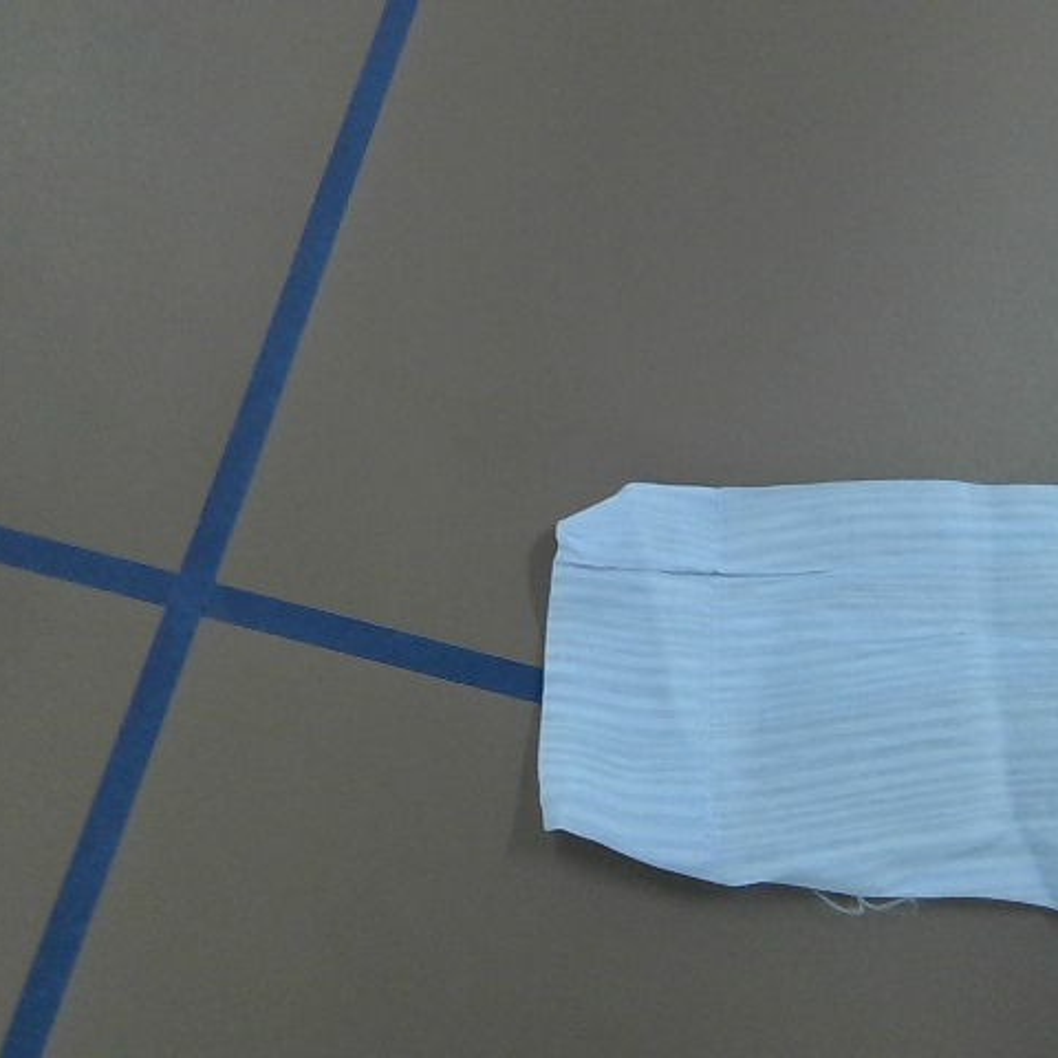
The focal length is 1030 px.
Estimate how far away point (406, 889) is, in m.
0.27
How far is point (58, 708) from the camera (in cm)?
27.3
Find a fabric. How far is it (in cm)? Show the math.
Position in the image: (871, 688)
Opposite edges: (893, 895), (921, 481)
Span in the image = √((921 − 893)² + (895 − 481)²) = 415 px
Physical span ≈ 12.2 cm
Depth = focal length × physical span / span in the image = 1030 × 12.2 / 415 = 30.3 cm
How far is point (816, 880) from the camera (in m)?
0.28
